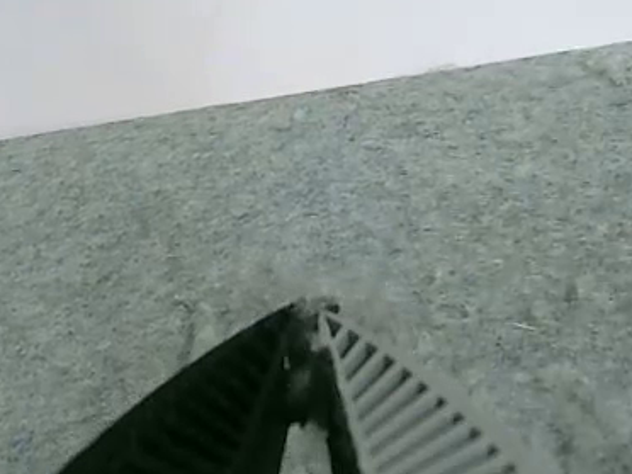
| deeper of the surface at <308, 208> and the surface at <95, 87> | the surface at <95, 87> |
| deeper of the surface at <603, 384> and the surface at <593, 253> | the surface at <593, 253> |
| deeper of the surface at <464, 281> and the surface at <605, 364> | the surface at <464, 281> |
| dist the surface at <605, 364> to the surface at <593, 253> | 2.2 inches |
